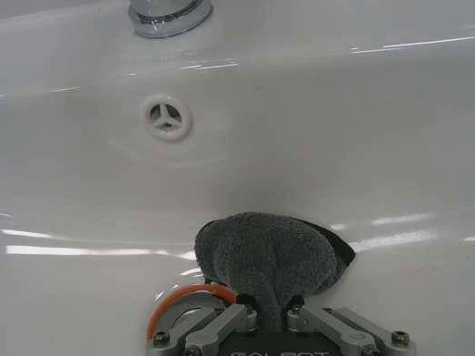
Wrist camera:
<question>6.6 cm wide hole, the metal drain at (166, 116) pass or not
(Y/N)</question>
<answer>Y</answer>
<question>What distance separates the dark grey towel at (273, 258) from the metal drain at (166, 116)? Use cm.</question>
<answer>roughly 10.2 cm</answer>
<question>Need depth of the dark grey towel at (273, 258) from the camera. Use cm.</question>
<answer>roughly 17.7 cm</answer>
